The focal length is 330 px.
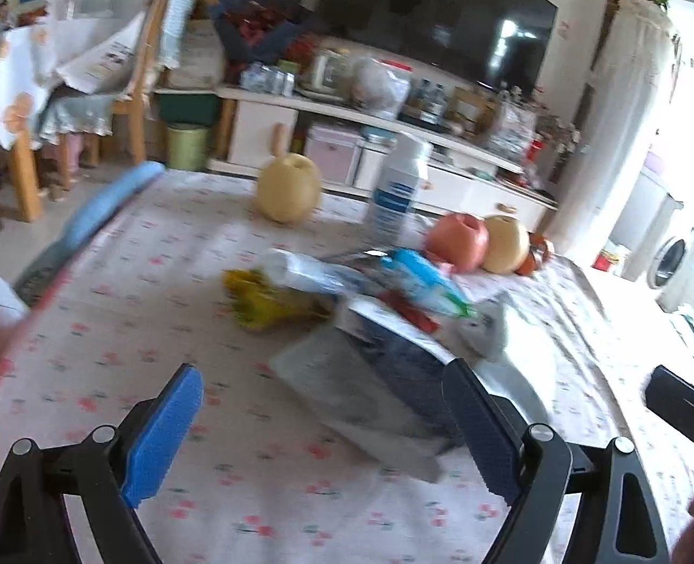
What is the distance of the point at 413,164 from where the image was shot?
0.341 m

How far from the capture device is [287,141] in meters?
1.264

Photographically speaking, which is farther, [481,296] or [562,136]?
[562,136]

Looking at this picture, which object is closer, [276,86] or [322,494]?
[322,494]

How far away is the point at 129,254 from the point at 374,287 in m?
0.234

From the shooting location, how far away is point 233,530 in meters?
0.131

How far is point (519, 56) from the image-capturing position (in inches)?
49.98

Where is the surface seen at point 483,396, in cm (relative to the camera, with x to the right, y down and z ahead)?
(4.0, 3.3, 8.6)

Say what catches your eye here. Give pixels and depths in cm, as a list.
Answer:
- floral cloth (166, 334): 21.6 cm
- red apple (458, 240): 36.7 cm
- white bottle (394, 195): 35.8 cm
- blue-green packet (423, 280): 24.0 cm
- silver foil bag (359, 387): 20.0 cm
- yellow wrapper (262, 302): 22.1 cm

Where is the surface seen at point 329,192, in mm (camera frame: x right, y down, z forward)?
(-72, -393, 1405)

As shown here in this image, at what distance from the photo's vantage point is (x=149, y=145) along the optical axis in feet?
4.172

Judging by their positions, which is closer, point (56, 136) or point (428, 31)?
point (56, 136)

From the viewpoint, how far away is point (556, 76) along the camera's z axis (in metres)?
1.343

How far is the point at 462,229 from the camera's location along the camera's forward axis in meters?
0.365

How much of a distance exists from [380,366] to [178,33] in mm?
1478

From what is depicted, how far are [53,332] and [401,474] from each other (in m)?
0.275

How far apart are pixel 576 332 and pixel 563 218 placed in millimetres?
1569

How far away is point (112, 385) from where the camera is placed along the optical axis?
0.555 feet
